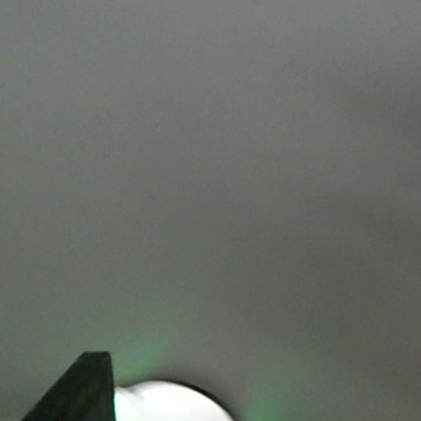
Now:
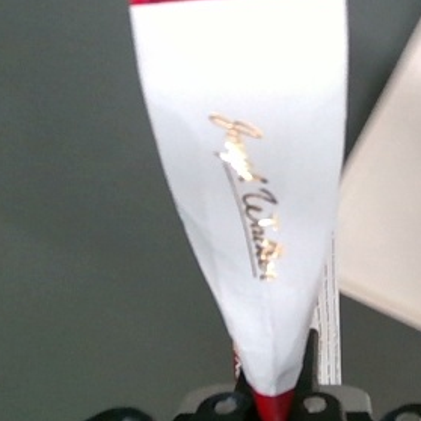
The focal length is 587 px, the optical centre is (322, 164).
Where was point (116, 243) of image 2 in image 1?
out of view
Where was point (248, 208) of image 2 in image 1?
out of view
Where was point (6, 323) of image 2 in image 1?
[344, 241]
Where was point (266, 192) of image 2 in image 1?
out of view
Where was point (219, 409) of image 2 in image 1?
on the gripper
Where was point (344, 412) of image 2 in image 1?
on the gripper
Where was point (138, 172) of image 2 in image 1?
out of view
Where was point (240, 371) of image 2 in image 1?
on the gripper
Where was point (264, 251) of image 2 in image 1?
out of view
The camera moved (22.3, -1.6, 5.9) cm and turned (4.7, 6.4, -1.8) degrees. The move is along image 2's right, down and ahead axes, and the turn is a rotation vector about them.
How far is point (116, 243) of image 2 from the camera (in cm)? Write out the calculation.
Match in image 1: out of view, so can't triangulate
Depth by eye ≈ 46.2 cm
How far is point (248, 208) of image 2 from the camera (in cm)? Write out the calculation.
Match in image 1: out of view, so can't triangulate
Depth by eye ≈ 11.2 cm
